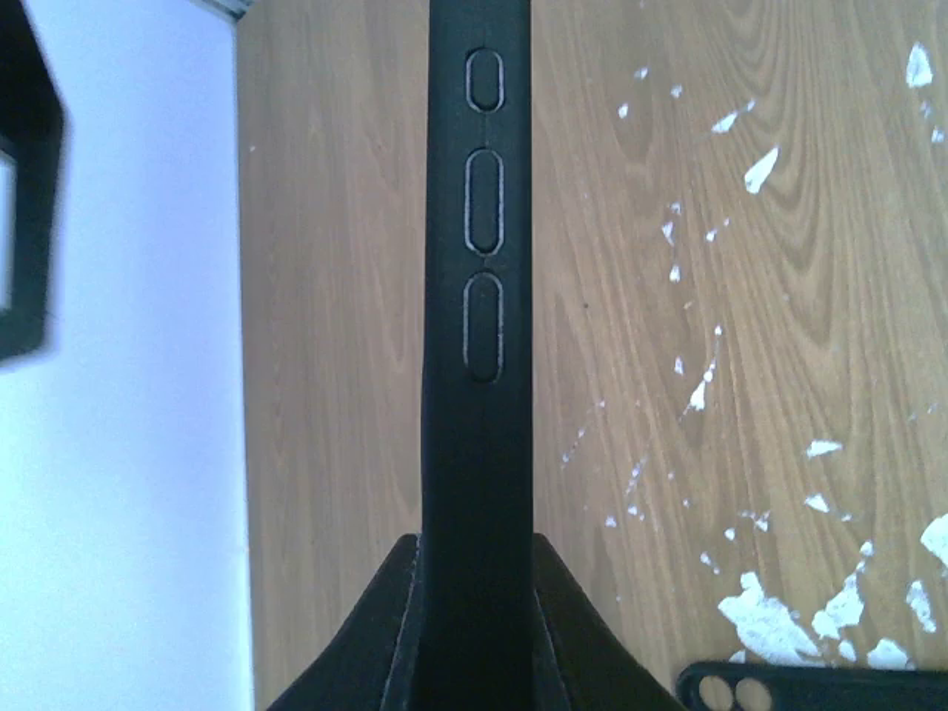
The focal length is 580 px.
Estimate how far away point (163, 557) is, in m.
0.52
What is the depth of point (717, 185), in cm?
29.8
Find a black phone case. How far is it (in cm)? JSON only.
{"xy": [477, 296], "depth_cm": 6.7}
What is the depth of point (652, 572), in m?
0.30
